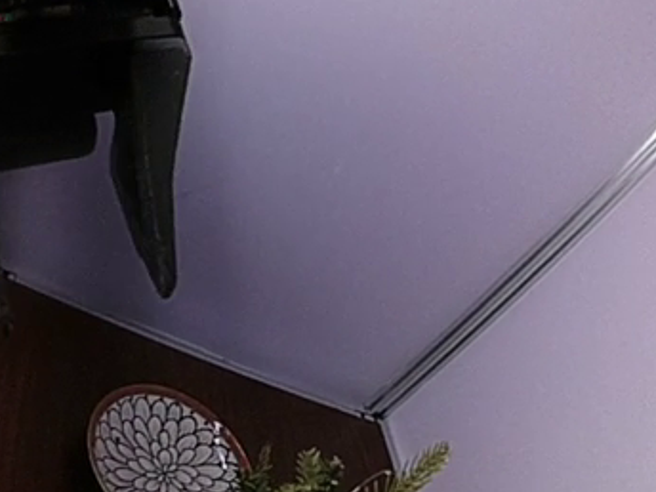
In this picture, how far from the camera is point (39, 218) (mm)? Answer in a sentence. Relative to the camera, point (39, 218) sits at a depth of 753 mm.
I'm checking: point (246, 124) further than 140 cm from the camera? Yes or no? no
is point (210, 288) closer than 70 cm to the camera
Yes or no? no
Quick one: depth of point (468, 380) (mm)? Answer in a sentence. The depth of point (468, 380) is 979 mm.
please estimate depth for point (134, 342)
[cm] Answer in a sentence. In this image, the depth of point (134, 342) is roughly 80.3 cm.
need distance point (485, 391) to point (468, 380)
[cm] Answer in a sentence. Measured in 3D, the distance from point (485, 391) to point (468, 380) is 4.4 cm.
